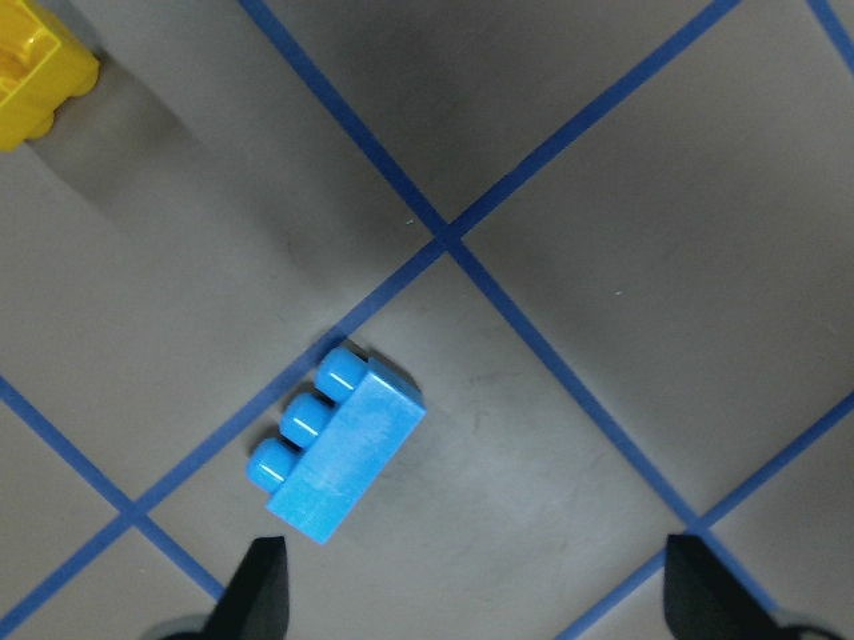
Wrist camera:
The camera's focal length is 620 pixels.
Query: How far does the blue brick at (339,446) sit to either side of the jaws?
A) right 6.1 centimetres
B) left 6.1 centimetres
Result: B
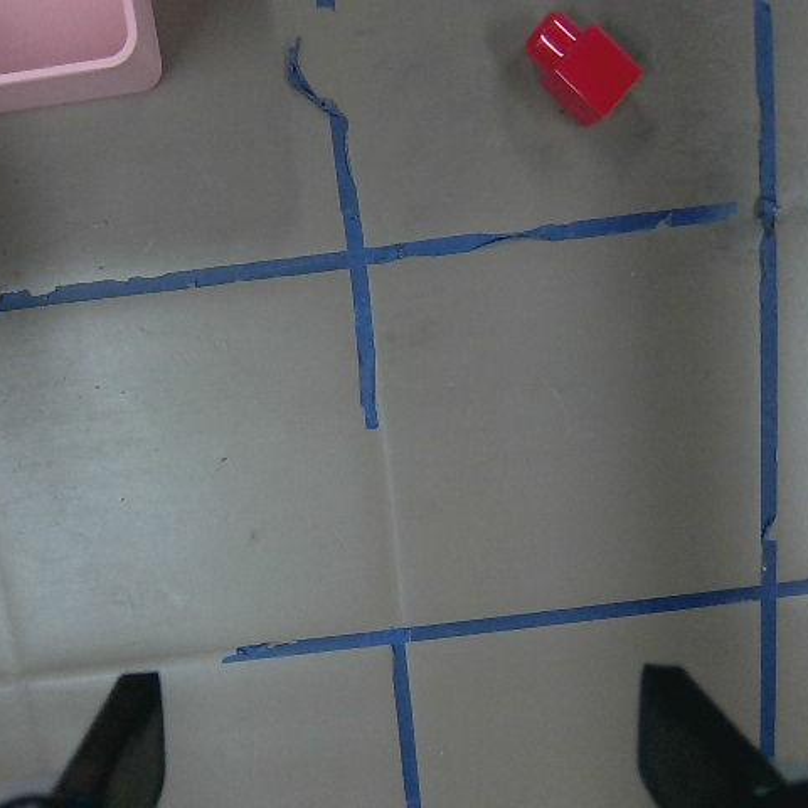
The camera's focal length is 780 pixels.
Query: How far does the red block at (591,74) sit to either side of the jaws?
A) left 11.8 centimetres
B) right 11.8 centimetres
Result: B
